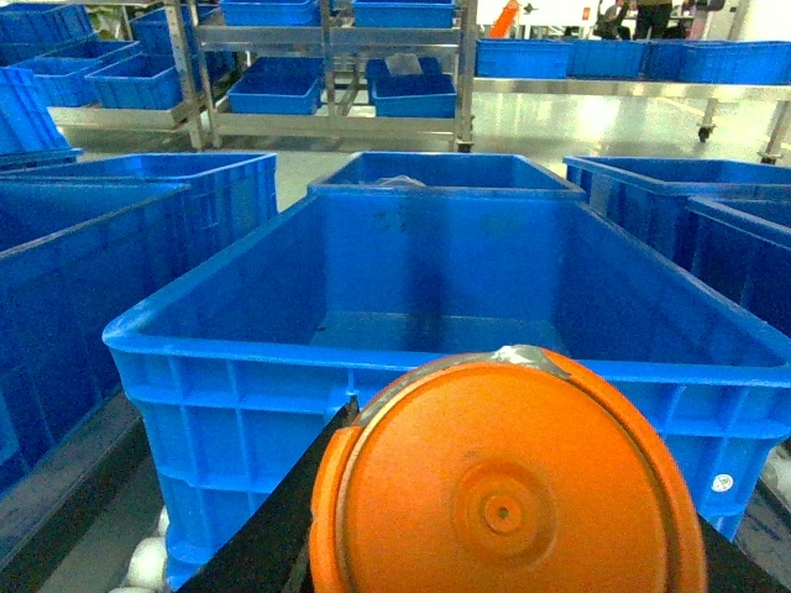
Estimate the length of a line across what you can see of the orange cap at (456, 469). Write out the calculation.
Physical size ≈ 4.6 cm
Edge pixels: (320, 469), (677, 469)
Size in the image = 677 − 320 = 357 px
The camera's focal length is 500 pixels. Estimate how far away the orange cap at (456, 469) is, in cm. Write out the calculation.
Depth = focal length × physical size / size in the image = 500 × 4.6 / 357 = 6.4 cm
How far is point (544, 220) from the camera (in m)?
0.596
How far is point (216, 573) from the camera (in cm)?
6.0
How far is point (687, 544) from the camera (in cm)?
6.1
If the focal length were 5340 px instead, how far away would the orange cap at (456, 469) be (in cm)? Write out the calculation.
Depth = focal length × physical size / size in the image = 5340 × 4.6 / 357 = 68.8 cm
